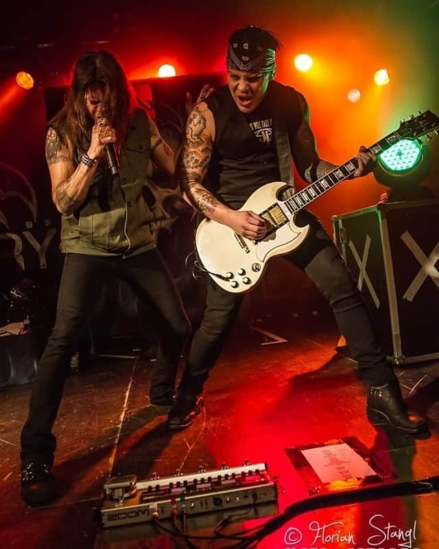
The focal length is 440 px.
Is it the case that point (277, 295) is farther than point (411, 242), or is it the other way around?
point (277, 295)

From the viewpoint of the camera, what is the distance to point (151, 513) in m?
1.56

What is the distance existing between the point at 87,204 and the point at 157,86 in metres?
3.71

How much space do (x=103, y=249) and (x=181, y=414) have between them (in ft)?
3.28

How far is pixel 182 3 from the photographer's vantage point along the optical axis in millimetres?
5973

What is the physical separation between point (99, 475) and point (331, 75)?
6.10m

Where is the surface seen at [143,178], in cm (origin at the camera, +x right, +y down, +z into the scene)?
(-41, -51, 238)

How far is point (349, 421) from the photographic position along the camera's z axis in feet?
7.39

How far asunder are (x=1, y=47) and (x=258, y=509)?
6.29 meters

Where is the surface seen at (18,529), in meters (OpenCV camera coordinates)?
(-0.74, 0.95, 1.65)

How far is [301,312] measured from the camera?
5934 mm

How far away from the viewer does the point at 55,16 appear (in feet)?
18.9

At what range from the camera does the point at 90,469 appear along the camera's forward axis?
2102 mm

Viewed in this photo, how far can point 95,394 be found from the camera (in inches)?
132

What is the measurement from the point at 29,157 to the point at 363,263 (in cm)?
456

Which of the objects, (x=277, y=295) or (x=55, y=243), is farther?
(x=277, y=295)

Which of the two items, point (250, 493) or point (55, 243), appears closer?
point (250, 493)

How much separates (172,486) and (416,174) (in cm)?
304

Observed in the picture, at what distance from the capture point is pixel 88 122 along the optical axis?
2186 millimetres

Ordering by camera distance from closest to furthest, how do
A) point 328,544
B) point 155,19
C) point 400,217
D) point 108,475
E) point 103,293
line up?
point 328,544 → point 108,475 → point 400,217 → point 103,293 → point 155,19

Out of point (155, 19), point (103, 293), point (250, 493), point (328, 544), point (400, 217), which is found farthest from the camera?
point (155, 19)

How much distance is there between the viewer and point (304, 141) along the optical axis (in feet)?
8.32

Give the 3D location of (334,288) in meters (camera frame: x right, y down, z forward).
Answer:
(0.57, 0.07, 2.21)
